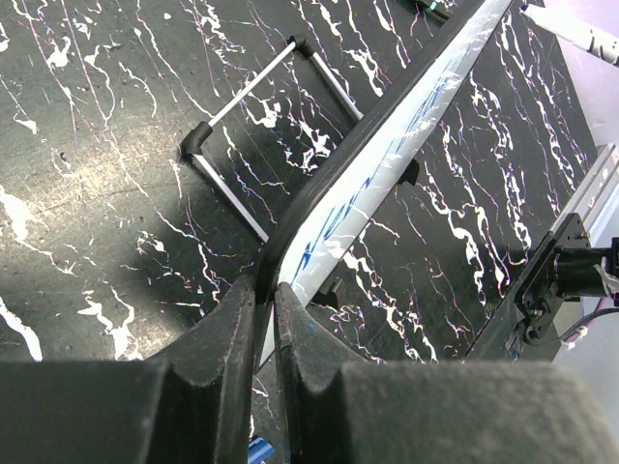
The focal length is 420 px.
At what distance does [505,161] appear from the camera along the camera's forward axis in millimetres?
538

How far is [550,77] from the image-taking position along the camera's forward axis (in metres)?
0.628

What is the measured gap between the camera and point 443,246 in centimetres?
45.2

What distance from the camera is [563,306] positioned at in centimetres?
59.3

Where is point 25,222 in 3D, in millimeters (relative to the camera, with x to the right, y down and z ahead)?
(-163, -5, 224)

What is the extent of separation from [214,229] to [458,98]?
13.36 inches

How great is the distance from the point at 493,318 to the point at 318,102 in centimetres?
32.3

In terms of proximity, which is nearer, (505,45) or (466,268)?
(466,268)

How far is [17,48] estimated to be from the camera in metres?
0.228

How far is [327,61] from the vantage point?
373 mm

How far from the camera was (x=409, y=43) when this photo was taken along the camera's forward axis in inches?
17.50

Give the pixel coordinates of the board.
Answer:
[371, 178]

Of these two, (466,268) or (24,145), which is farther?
(466,268)

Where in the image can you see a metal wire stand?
[252, 84]

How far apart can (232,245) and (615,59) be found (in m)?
0.244

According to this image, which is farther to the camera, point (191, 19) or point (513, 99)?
point (513, 99)

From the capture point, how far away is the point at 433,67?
14.8 centimetres

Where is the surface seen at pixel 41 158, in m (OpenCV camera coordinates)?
(-0.158, -0.044, 0.231)

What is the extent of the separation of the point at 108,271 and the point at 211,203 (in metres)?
0.084
